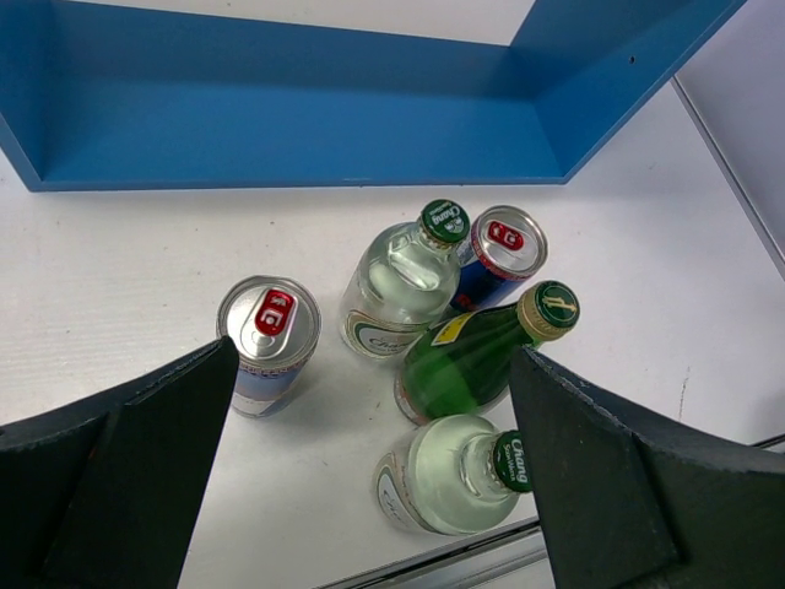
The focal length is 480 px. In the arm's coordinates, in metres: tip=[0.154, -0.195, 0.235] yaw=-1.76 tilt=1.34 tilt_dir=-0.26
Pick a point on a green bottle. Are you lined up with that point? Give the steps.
Green bottle: at (454, 373)
Going straight down, the gripper lands at: (281, 451)
Gap right in the picture ≈ 0.087 m
Gap up in the picture ≈ 0.038 m
Picture right, in the arm's axes = (cos(yaw), sin(yaw)) = (cos(-1.76), sin(-1.76)) = (-0.188, -0.982)
Picture up, in the arm's axes = (-sin(yaw), cos(yaw)) = (0.982, -0.188)
Move = gap right × picture right + gap up × picture up = 0.087 × (-0.188, -0.982) + 0.038 × (0.982, -0.188) = (0.021, -0.093) m
New position = tip + move = (0.154, -0.195) + (0.021, -0.093) = (0.175, -0.288) m
Length of the move = √(0.021² + (-0.093)²) = 0.095 m
Lined up (within 0.02 m)? 0.095 ≥ 0.02, so no
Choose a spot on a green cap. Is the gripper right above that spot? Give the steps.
Green cap: at (443, 217)
Going straight down, the gripper lands at: (281, 451)
Gap right in the picture ≈ 0.052 m
Gap up in the picture ≈ 0.101 m
Picture right, in the arm's axes = (cos(yaw), sin(yaw)) = (cos(-1.76), sin(-1.76)) = (-0.188, -0.982)
Picture up, in the arm's axes = (-sin(yaw), cos(yaw)) = (0.982, -0.188)
Move = gap right × picture right + gap up × picture up = 0.052 × (-0.188, -0.982) + 0.101 × (0.982, -0.188) = (0.089, -0.070) m
New position = tip + move = (0.154, -0.195) + (0.089, -0.070) = (0.243, -0.265) m
Length of the move = √(0.089² + (-0.070)²) = 0.113 m
Lined up (within 0.02 m)? 0.113 ≥ 0.02, so no
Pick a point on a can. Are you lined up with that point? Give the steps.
Can: at (268, 313)
Going straight down, the gripper lands at: (281, 451)
Gap right in the picture ≈ -0.029 m
Gap up in the picture ≈ 0.048 m
Picture right, in the arm's axes = (cos(yaw), sin(yaw)) = (cos(-1.76), sin(-1.76)) = (-0.188, -0.982)
Picture up, in the arm's axes = (-sin(yaw), cos(yaw)) = (0.982, -0.188)
Move = gap right × picture right + gap up × picture up = -0.029 × (-0.188, -0.982) + 0.048 × (0.982, -0.188) = (0.053, 0.019) m
New position = tip + move = (0.154, -0.195) + (0.053, 0.019) = (0.207, -0.176) m
Length of the move = √(0.053² + 0.019²) = 0.056 m
Lined up (within 0.02 m)? 0.056 ≥ 0.02, so no
